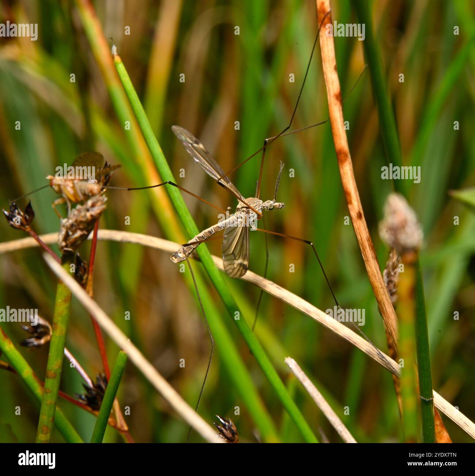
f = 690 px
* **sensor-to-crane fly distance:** 11.6 cm
